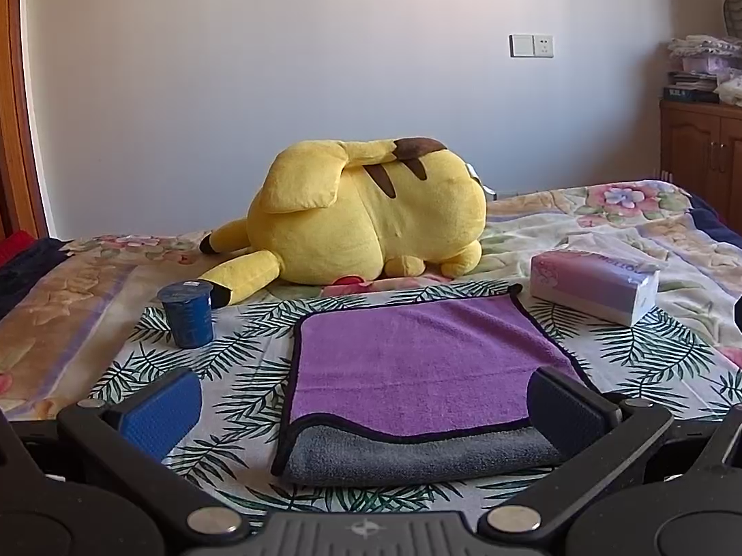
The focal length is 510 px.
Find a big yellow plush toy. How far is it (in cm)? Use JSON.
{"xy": [334, 210], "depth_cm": 76.7}
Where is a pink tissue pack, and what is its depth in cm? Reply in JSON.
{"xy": [614, 291], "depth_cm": 55.5}
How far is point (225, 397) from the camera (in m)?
0.476
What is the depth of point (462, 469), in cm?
34.8
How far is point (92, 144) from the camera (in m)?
1.707
